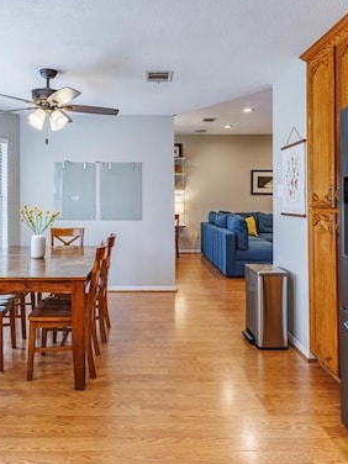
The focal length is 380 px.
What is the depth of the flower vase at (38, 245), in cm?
320.1
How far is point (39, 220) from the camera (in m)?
3.328
